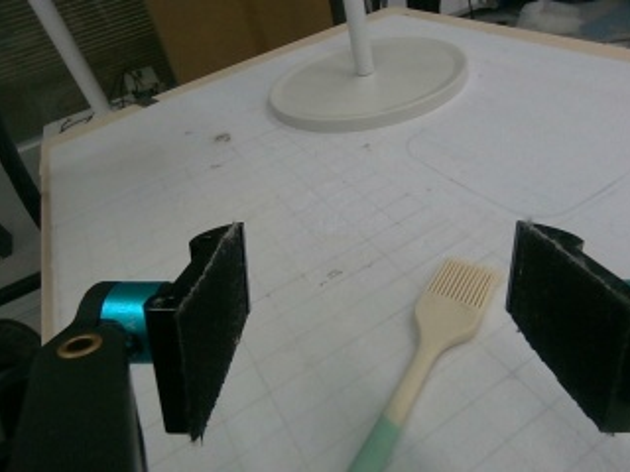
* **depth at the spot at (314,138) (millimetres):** 387
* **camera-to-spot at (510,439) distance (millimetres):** 163
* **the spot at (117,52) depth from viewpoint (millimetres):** 2218
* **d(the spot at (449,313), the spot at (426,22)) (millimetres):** 496
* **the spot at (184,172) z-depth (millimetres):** 395
